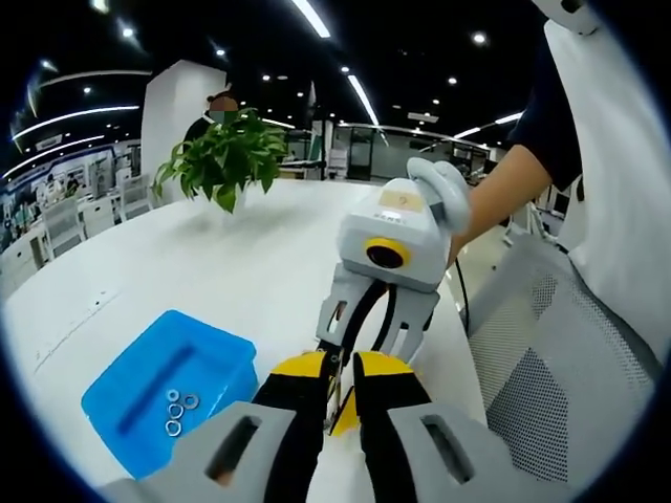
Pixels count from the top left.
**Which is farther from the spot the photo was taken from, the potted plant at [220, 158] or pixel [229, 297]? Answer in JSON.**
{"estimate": "potted plant at [220, 158]"}

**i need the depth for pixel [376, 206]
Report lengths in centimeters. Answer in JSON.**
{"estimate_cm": 12.0}

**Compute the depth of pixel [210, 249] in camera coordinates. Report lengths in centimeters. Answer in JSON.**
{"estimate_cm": 44.4}

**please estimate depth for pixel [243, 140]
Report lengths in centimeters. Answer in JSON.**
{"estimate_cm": 47.5}

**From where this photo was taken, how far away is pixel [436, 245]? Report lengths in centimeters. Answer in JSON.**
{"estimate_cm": 11.8}

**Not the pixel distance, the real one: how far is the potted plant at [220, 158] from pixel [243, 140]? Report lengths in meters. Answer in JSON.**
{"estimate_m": 0.091}

